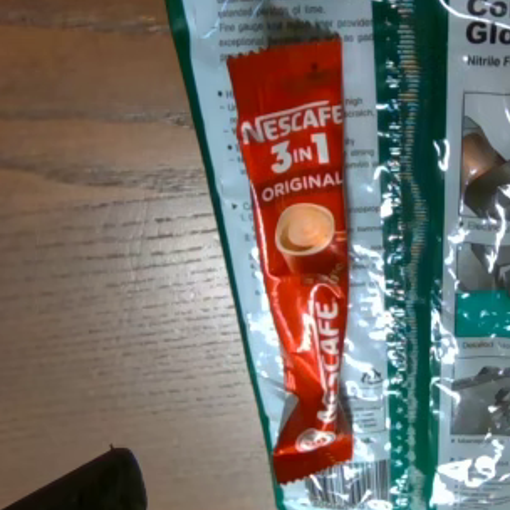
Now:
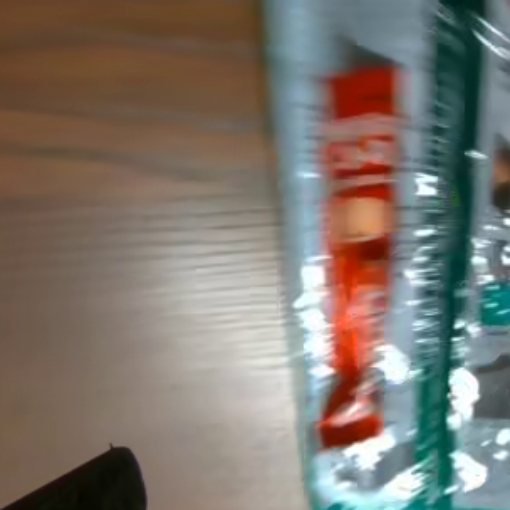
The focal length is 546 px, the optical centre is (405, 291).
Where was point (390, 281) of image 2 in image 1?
[349, 292]
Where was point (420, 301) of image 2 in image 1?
[386, 312]
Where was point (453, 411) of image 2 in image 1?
[434, 425]
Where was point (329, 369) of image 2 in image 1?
[285, 393]
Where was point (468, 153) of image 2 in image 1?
[434, 141]
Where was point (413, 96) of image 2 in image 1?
[358, 74]
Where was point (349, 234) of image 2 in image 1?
[295, 245]
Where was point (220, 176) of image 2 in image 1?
[140, 178]
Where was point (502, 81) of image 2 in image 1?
[468, 51]
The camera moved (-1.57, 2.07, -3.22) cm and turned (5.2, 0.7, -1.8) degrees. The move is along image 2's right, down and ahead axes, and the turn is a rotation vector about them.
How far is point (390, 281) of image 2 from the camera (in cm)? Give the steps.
Match in image 1: (349, 292)
Lens distortion: small
Without the rotation = (349, 292) rotated by (-5.2, -0.7, 1.8) degrees = (341, 340)
Shift in y = 340 - 281 = 59 px
Pixels from centre = 340 - 291 = 49 px
Depth = (focal length * move down - pixels from centre * move ahead) / shift = (546 * 2.07 - 49 * (-3.22)) / 59 = (1130.22 - (-157.78)) / 59 = 1288 / 59 = 21.8 cm
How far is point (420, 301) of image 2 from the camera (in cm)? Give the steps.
Match in image 1: (386, 312)
Lens distortion: small
Without the rotation = (386, 312) rotated by (-5.2, -0.7, 1.8) degrees = (378, 361)
Shift in y = 361 - 301 = 60 px
Pixels from centre = 361 - 291 = 70 px
Depth = (focal length * move down - pixels from centre * move ahead) / shift = (546 * 2.07 - 70 * (-3.22)) / 60 = (1130.22 - (-225.4)) / 60 = 1355.62 / 60 = 22.6 cm
